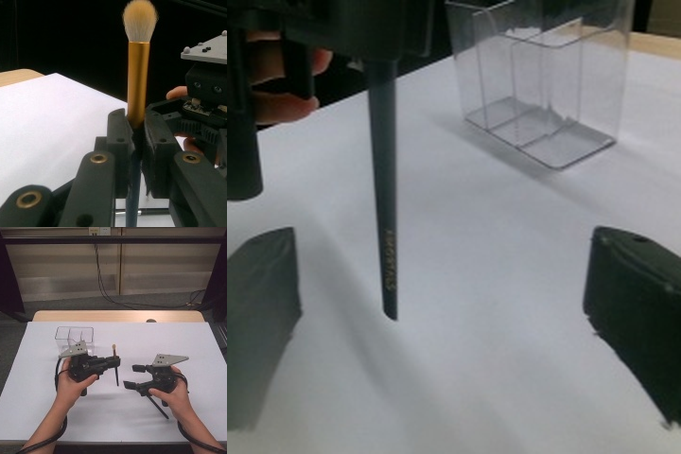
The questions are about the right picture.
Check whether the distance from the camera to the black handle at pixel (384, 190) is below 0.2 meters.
yes

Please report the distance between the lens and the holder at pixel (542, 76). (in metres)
approximately 0.257 meters

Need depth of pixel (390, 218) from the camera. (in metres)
approximately 0.123 meters

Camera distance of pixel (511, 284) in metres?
approximately 0.222 meters

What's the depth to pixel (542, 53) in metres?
approximately 0.247 meters

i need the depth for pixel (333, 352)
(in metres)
approximately 0.204 meters

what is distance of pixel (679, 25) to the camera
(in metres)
approximately 1.421 meters

